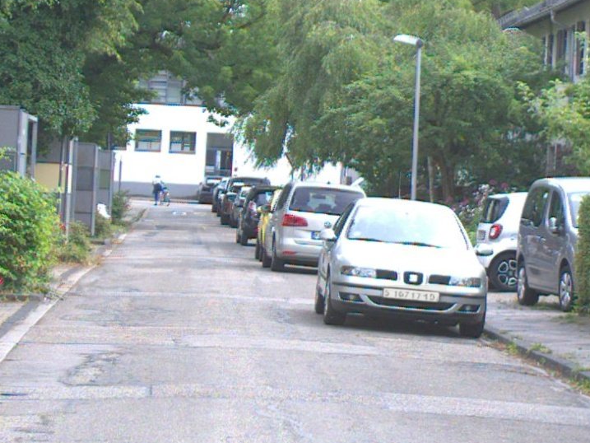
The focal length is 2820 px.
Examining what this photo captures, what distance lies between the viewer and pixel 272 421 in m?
17.6

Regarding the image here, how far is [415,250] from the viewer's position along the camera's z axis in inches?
1186

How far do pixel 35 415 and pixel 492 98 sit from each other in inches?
1720

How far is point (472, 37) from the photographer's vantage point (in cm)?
6079

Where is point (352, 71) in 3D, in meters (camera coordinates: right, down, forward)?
(1.35, -3.49, 66.10)

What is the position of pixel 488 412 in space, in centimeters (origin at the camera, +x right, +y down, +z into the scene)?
(132, 129, 1925)

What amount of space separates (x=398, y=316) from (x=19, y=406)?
1377 cm

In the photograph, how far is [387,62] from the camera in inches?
2565

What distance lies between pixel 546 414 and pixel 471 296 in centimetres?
1061

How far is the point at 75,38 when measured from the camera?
49081 millimetres

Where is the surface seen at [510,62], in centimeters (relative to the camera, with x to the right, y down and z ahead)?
(465, -340, 6103)

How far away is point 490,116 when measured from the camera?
61.4m

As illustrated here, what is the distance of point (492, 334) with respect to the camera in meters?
30.0

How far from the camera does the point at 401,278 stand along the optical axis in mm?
30131

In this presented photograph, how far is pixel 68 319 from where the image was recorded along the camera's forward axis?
1141 inches
